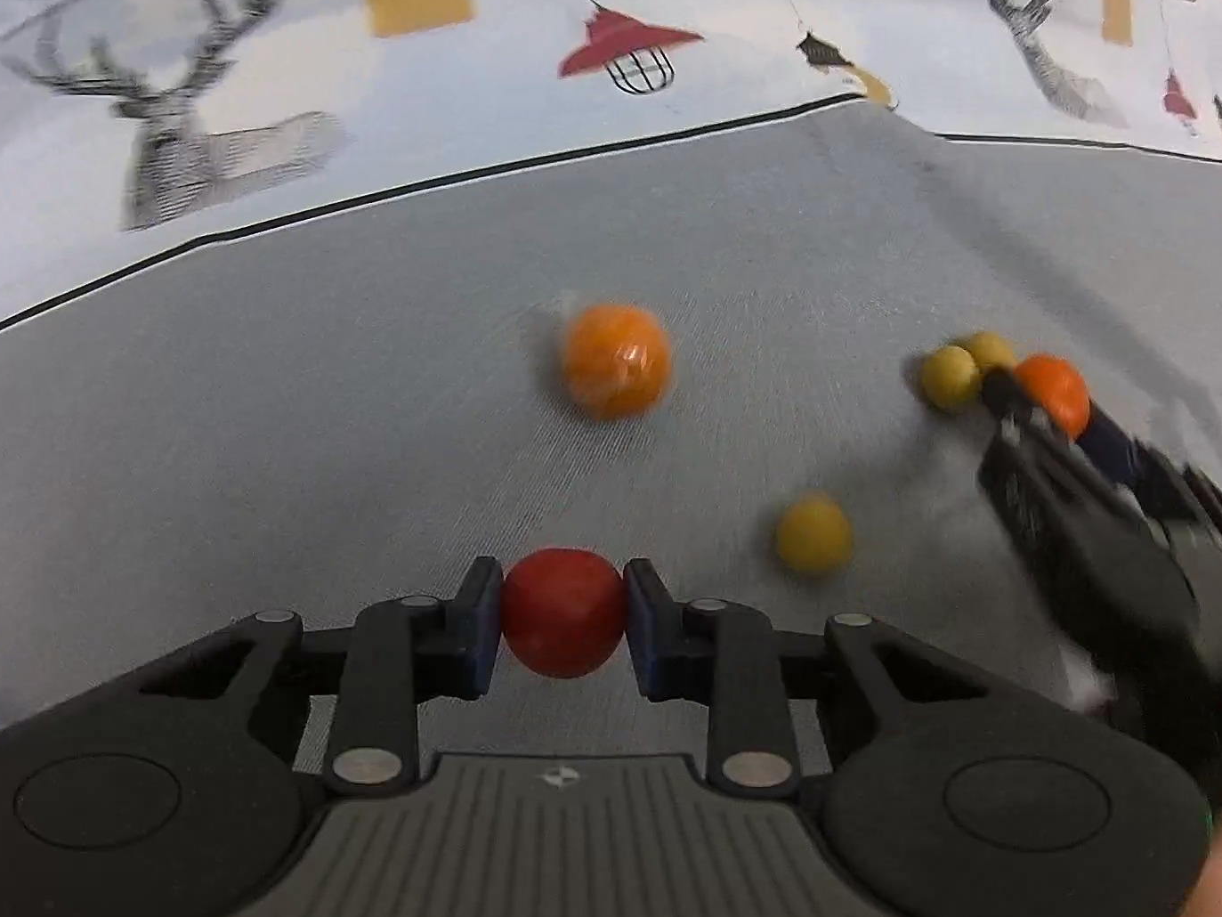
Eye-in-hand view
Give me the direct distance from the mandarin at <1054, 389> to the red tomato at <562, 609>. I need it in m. 0.194 m
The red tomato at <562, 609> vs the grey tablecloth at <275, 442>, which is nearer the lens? The red tomato
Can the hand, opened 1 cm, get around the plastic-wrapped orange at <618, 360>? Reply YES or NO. NO
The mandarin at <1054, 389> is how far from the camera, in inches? 7.5 in
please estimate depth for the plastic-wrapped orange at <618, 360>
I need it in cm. 20.7 cm
